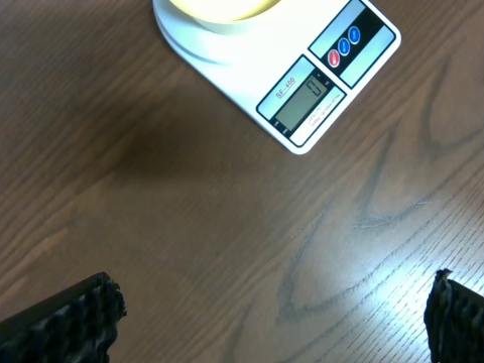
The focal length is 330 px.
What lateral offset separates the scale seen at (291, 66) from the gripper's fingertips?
14 mm right
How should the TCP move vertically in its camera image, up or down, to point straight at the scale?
up
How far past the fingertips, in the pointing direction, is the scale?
approx. 242 mm
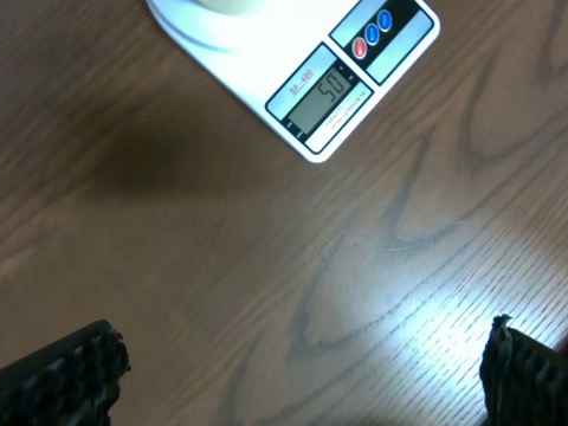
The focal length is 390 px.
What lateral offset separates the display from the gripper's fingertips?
13 mm right
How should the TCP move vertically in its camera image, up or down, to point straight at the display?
up
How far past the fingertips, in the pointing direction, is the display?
approx. 230 mm
